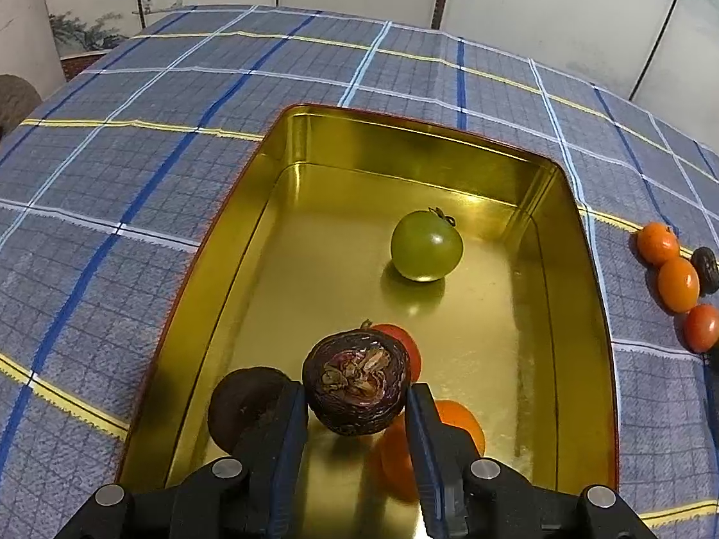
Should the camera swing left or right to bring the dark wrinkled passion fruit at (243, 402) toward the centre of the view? left
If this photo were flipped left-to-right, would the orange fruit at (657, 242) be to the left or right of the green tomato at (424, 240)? left
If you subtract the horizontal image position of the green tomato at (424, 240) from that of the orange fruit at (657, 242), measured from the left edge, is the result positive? yes
